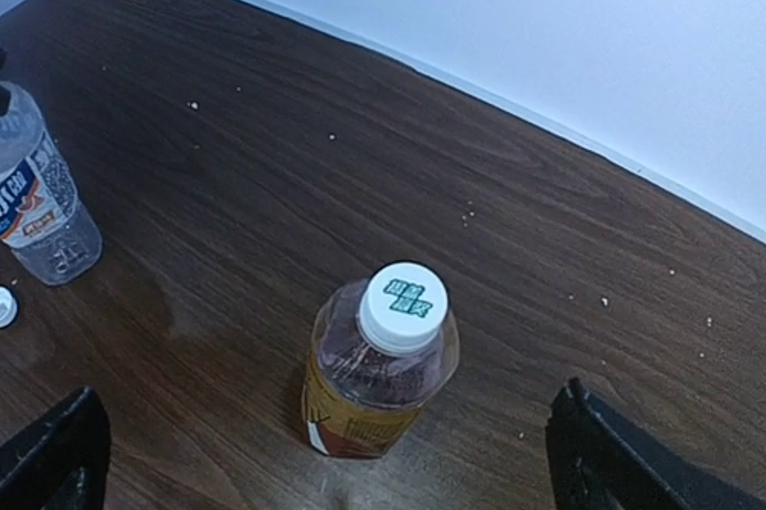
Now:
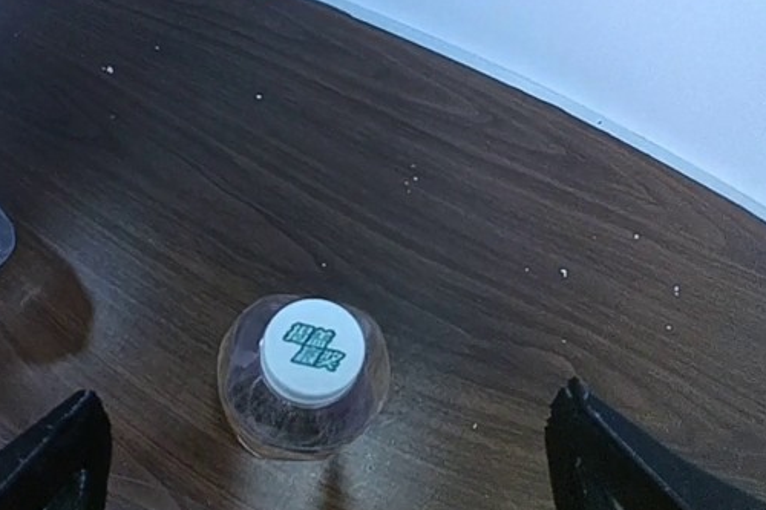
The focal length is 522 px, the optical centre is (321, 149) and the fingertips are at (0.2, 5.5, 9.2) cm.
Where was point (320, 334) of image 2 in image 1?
[413, 289]
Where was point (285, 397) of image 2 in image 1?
[380, 347]
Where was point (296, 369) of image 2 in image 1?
[394, 315]
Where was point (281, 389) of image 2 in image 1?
[378, 337]
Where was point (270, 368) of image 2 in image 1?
[372, 314]
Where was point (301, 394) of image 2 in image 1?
[397, 336]
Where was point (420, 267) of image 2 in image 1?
[474, 291]
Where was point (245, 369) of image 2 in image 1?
[341, 333]
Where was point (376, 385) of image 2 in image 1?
[448, 353]
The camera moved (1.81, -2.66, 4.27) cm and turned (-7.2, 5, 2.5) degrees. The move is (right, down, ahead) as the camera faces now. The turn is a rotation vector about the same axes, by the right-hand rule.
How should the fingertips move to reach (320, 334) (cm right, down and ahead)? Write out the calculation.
In image 1: (413, 289)
Lens distortion: small
Without the rotation = (413, 289) rotated by (7.2, -5, -2.5) degrees = (369, 216)
Parallax in y = 216 - 334 = -118 px
Pixels from centre = 216 - 149 = 67 px
Depth = (focal length × move down - pixels from centre × move ahead) / parallax = (522 × (-2.66) - 67 × 4.27) / (-118) = (-1388.52 - 286.09) / (-118) = -1674.61 / (-118) = 14.2 cm
Right of the camera ≈ 0.0 cm
Down from the camera ≈ 5.3 cm
From the fingertips = (right, down, depth) - fingertips = (0.0, 5.3, 14.2) - (0.2, 5.5, 9.2) = (-0.2, -0.2, 5.0) cm
Is that point where the fingertips would close? no
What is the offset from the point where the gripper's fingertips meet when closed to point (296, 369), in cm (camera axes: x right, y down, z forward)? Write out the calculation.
In image 1: (394, 315)
Lens distortion: small
Without the rotation = (394, 315) rotated by (7.2, -5, -2.5) degrees = (352, 242)
Parallax in y = 242 - 369 = -127 px
Pixels from centre = 242 - 149 = 93 px
Depth = (focal length × move down - pixels from centre × move ahead) / parallax = (522 × (-2.66) - 93 × 4.27) / (-127) = (-1388.52 - 397.11) / (-127) = -1785.63 / (-127) = 14.1 cm
Right of the camera ≈ -0.7 cm
Down from the camera ≈ 6.3 cm
From the fingertips = (right, down, depth) - fingertips = (-0.7, 6.3, 14.1) - (0.2, 5.5, 9.2) = (-0.9, 0.8, 4.9) cm
Is that point where the fingertips would close? no
